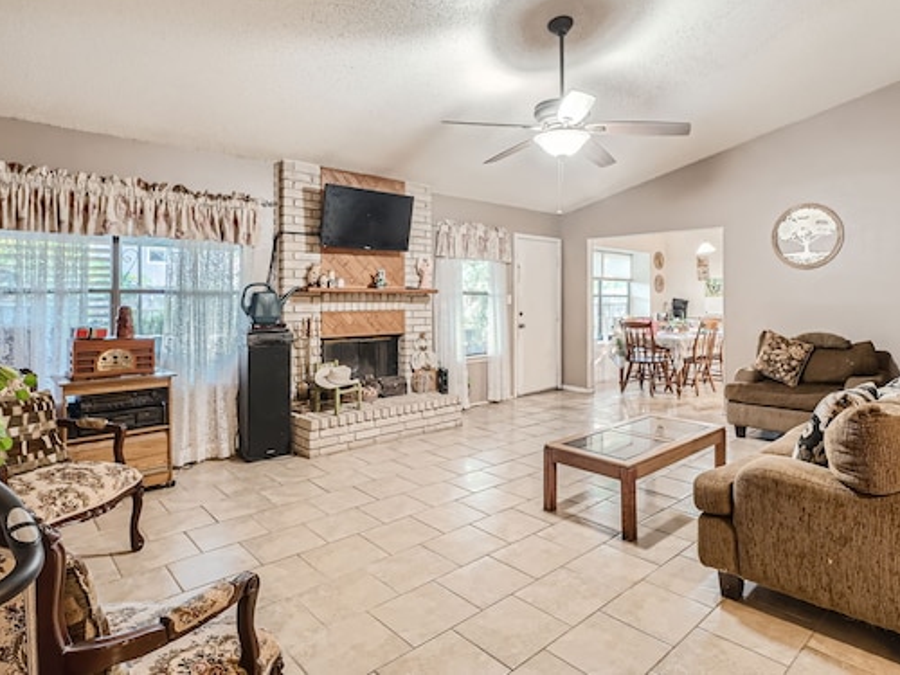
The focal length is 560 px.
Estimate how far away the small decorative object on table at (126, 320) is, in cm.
380.5
